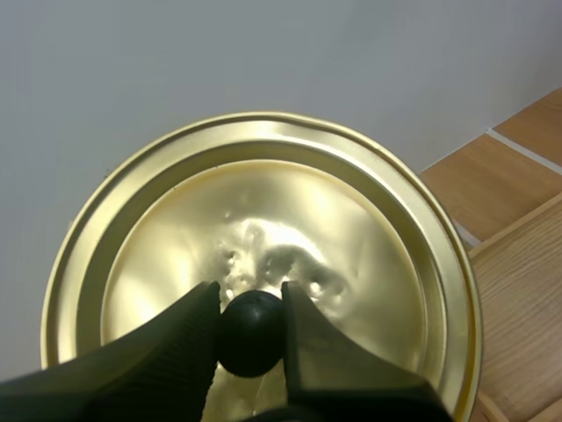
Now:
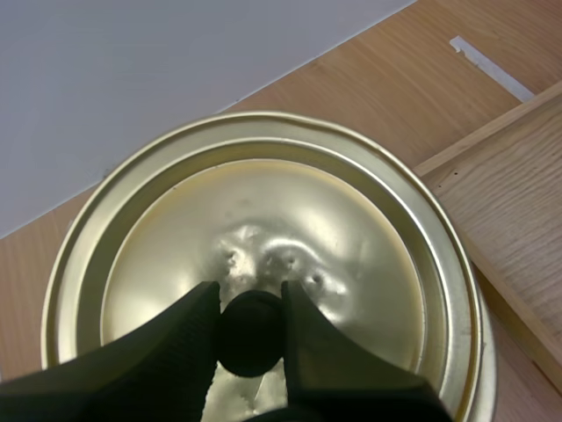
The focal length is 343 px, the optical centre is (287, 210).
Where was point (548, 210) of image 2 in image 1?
[487, 317]
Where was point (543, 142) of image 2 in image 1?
[484, 274]
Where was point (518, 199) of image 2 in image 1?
hidden
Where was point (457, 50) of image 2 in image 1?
hidden
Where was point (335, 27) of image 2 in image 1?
hidden
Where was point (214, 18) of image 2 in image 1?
hidden
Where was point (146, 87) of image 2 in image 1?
hidden
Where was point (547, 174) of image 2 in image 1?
[487, 294]
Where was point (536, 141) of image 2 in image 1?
[480, 273]
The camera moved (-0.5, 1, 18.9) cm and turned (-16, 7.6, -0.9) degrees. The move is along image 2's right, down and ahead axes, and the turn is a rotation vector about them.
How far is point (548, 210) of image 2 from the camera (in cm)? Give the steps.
Same point in image 1: (487, 317)
Lens distortion: small
Corrected for the turn = (487, 317) rotated by (16, -7.6, 0.9) degrees = (422, 217)
Disparity in x = 422 - 548 = -126 px
Pixels from centre = 422 - 287 = 135 px
Depth = (focal length * move right - pixels from centre * move ahead) / disparity = (343 * (-0.5) - 135 * 18.9) / (-126) = (-171.5 - 2551.5) / (-126) = -2723 / (-126) = 21.6 cm
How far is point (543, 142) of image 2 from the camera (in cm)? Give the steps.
Same point in image 1: (484, 274)
Lens distortion: small
Corrected for the turn = (484, 274) rotated by (16, -7.6, 0.9) degrees = (425, 179)
Disparity in x = 425 - 543 = -118 px
Pixels from centre = 425 - 287 = 138 px
Depth = (focal length * move right - pixels from centre * move ahead) / disparity = (343 * (-0.5) - 138 * 18.9) / (-118) = (-171.5 - 2608.2) / (-118) = -2779.7 / (-118) = 23.6 cm
